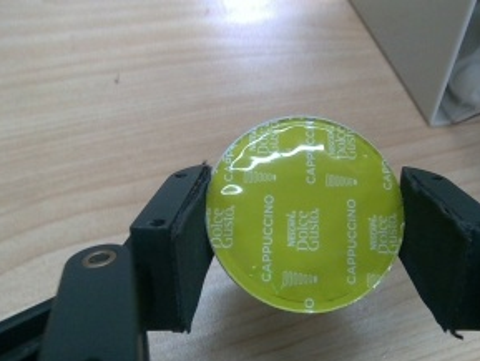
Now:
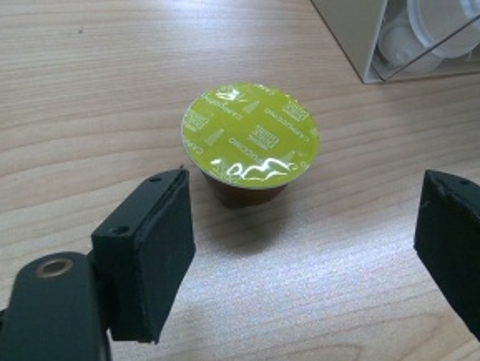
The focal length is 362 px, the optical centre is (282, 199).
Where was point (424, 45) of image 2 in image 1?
out of view
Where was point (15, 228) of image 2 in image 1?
hidden
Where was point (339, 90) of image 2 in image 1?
[401, 137]
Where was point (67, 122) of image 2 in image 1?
[99, 190]
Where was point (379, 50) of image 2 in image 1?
[450, 89]
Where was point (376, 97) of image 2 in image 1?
[446, 143]
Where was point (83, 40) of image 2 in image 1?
[119, 91]
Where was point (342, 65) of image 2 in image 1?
[404, 104]
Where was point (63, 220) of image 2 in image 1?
hidden
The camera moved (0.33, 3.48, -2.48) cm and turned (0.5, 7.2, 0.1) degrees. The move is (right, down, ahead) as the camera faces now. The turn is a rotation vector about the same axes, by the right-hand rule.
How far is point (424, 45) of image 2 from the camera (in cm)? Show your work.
In image 1: out of view, so can't triangulate
Depth ~ 18.4 cm
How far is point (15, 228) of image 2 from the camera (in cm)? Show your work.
In image 1: hidden, so can't triangulate
Depth ~ 14.2 cm
